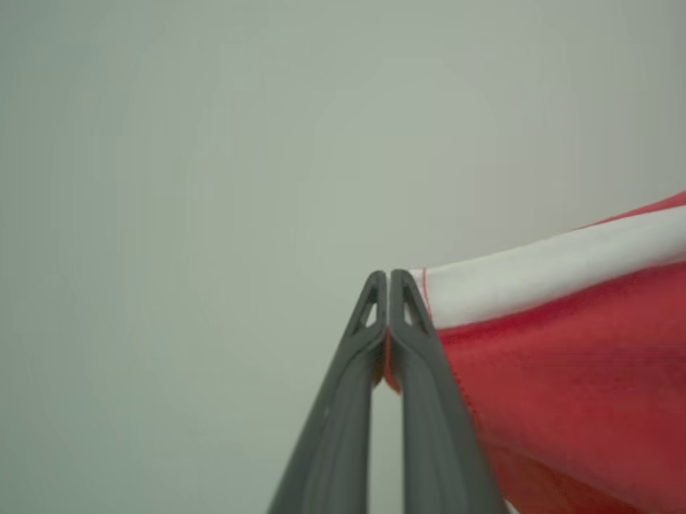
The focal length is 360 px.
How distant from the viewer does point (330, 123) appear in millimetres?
395

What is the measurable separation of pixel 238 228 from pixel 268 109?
13.4cm

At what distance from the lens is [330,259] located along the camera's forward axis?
395 millimetres

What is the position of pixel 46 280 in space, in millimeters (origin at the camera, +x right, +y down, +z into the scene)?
(-282, 23, 355)

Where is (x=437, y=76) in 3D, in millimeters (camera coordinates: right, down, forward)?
(111, -214, 402)

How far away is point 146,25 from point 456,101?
347mm

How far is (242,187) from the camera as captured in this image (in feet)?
1.27

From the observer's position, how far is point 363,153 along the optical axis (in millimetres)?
398

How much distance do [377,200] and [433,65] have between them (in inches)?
6.97

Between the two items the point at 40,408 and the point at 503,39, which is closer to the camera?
the point at 40,408

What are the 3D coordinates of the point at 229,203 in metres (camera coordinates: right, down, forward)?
(-0.120, -0.056, 0.385)

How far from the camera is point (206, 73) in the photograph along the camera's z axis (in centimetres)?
38.2

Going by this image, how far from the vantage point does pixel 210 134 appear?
383 millimetres

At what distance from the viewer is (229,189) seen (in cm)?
38.5

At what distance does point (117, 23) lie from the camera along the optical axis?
0.37m

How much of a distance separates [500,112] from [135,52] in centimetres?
41.0

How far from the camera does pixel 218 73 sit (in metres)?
0.38

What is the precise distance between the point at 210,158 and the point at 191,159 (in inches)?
0.73

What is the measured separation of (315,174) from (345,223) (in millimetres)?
64
